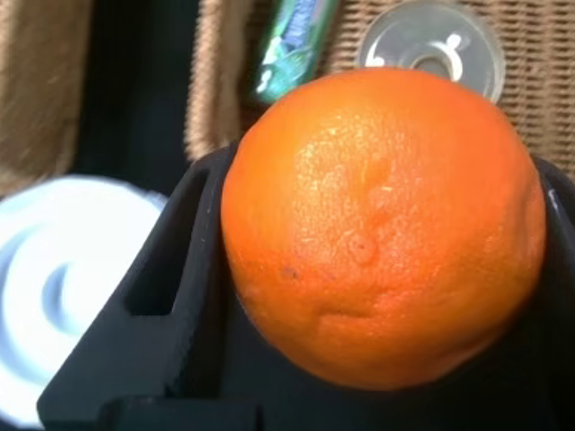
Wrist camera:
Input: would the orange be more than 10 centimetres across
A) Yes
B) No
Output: B) No
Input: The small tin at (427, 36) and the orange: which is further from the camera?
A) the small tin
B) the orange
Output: A) the small tin
